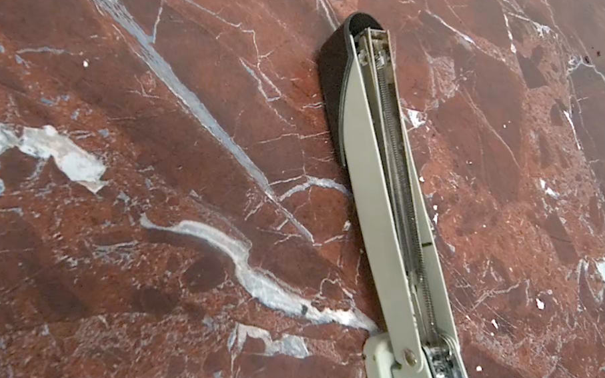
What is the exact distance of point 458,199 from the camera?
0.265 m

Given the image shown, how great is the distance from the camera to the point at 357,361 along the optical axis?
0.671 ft

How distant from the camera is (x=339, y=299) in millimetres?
206

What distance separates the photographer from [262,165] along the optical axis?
0.198 metres

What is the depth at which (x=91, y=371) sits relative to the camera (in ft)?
0.473

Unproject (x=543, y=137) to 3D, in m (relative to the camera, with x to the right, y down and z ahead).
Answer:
(0.158, -0.033, 0.325)

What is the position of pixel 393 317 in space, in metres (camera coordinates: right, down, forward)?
(0.036, 0.050, 0.199)

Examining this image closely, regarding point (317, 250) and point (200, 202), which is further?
point (317, 250)

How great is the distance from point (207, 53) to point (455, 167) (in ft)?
0.508

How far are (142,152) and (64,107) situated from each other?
0.107ft

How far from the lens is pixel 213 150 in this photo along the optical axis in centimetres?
18.6

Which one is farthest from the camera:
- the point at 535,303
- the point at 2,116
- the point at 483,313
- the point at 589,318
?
the point at 589,318

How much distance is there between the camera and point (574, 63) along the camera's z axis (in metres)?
0.372

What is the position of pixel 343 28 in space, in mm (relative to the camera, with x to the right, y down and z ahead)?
(17, -70, 210)

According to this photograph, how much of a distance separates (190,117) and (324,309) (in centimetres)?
9.6

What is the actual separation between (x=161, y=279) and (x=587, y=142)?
325 mm

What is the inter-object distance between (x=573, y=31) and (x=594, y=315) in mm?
206

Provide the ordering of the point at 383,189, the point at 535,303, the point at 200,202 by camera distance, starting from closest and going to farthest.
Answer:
the point at 200,202 → the point at 383,189 → the point at 535,303

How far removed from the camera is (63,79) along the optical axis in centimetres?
15.6

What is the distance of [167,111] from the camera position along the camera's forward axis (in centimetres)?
17.8

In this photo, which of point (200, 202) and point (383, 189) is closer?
point (200, 202)

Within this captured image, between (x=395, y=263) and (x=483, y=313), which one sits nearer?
(x=395, y=263)

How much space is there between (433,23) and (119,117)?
0.677 feet
